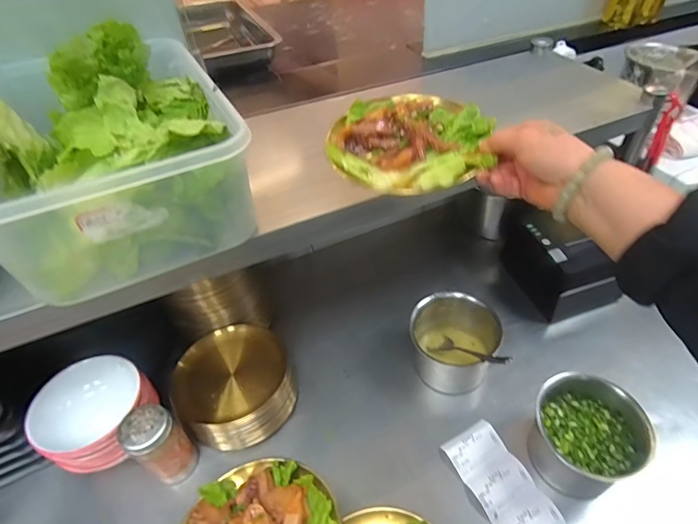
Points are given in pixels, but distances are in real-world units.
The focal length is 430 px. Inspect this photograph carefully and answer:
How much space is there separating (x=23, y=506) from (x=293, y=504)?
423 mm

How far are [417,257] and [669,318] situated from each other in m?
0.584

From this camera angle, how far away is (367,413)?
2.192 feet

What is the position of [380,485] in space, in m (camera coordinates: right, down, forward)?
(0.046, 0.314, 0.598)

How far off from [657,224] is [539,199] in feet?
0.325

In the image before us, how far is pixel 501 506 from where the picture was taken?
527 millimetres

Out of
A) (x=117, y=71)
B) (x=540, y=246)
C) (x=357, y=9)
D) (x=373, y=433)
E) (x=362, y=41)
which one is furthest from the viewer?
(x=357, y=9)

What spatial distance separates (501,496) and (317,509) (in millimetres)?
251

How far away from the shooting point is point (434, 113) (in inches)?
17.78

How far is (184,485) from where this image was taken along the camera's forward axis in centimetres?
64.3

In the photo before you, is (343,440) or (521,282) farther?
(521,282)

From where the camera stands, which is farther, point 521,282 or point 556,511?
point 521,282

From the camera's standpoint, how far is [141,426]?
533 mm

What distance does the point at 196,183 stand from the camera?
1.374 ft

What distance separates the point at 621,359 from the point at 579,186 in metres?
0.466

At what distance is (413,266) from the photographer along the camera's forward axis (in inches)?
34.98

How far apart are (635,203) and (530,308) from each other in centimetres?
48.9

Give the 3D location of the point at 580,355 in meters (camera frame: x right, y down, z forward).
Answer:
(0.397, 0.159, 0.699)

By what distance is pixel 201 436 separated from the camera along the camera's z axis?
621 millimetres

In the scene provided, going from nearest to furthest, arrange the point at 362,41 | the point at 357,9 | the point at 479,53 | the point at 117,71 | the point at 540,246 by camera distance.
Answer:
the point at 117,71, the point at 540,246, the point at 479,53, the point at 362,41, the point at 357,9

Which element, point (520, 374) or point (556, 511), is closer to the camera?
point (556, 511)

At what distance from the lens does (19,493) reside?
61.5 centimetres

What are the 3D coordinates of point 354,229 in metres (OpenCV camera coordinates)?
(0.016, -0.069, 0.906)
